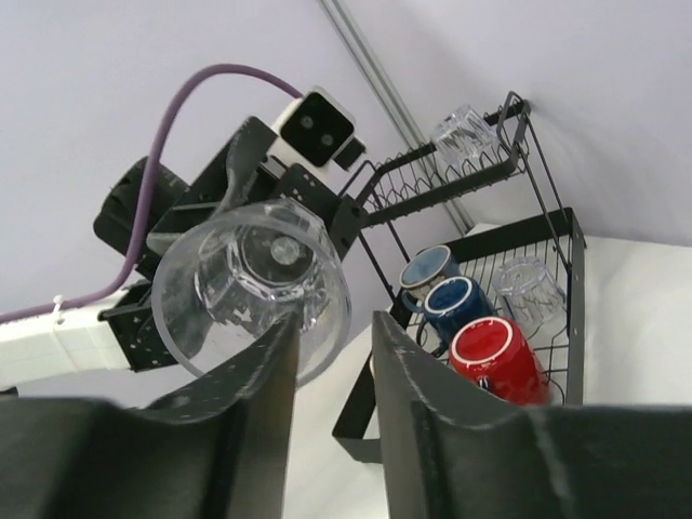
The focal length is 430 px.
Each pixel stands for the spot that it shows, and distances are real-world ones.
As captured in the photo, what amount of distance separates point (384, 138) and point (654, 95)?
0.490 m

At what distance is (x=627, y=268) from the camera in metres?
0.573

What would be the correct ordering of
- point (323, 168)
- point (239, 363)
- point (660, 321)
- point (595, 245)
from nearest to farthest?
1. point (239, 363)
2. point (323, 168)
3. point (660, 321)
4. point (595, 245)

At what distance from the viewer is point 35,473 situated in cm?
4.7

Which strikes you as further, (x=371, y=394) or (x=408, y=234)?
(x=408, y=234)

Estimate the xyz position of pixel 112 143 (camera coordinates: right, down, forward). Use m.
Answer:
(-0.369, -0.190, 0.665)

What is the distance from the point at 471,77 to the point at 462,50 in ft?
0.142

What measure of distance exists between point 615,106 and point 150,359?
57.1 centimetres

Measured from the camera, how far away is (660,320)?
0.483 metres

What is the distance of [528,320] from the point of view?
0.513 metres

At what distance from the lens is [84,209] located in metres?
0.660

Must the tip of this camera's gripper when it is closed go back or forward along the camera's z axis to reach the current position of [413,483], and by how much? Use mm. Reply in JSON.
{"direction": "back", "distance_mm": 70}

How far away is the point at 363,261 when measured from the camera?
0.894 m

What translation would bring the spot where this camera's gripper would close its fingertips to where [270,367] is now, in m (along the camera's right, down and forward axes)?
(-0.015, 0.005, -0.046)

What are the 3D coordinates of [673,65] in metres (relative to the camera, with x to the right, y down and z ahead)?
(0.331, -0.200, 0.424)

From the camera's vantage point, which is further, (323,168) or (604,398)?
(604,398)

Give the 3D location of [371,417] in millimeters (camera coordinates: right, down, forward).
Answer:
(36, 221, 604)

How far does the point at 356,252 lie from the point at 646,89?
0.551 metres

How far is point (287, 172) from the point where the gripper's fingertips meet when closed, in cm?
15.1

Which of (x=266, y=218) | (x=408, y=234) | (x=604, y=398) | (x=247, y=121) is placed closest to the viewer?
(x=266, y=218)

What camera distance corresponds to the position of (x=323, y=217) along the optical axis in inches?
10.96

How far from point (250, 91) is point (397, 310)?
46.2 centimetres

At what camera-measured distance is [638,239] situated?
603 mm

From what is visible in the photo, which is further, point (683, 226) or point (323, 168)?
point (683, 226)

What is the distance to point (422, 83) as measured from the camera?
0.758 meters

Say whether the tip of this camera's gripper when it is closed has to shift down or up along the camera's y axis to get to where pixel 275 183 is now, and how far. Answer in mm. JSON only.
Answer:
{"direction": "up", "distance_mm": 72}

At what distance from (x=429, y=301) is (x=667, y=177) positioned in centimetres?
32.5
